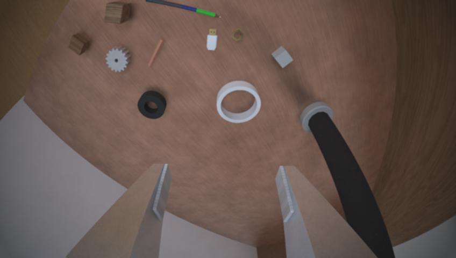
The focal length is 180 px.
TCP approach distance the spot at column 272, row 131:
296 millimeters
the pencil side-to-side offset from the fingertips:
70 millimeters to the left
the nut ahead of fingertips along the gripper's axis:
272 millimeters
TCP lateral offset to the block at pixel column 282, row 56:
103 millimeters to the right
